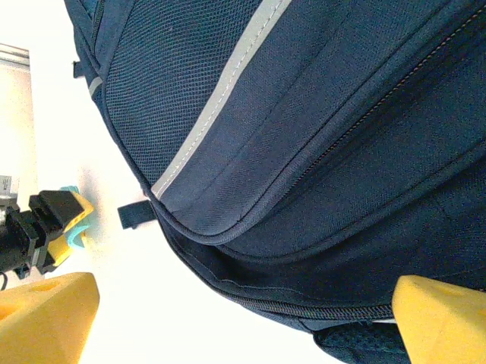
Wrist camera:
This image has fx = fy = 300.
How far forward is the backpack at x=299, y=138, measured from the fingertips along where the gripper points? Reply in plain English.
About 4.9 cm.

Which direction, left or right, aligns the end effector with the backpack? Reply in plain English.
Right, I think.

Relative to the gripper, how far over to the left or right is the dark strap at x=135, y=214? Reply in plain English.
My estimate is 11.9 cm left.

gripper cam: up or down to line up with the backpack? Reply in plain English.
Camera frame says up.

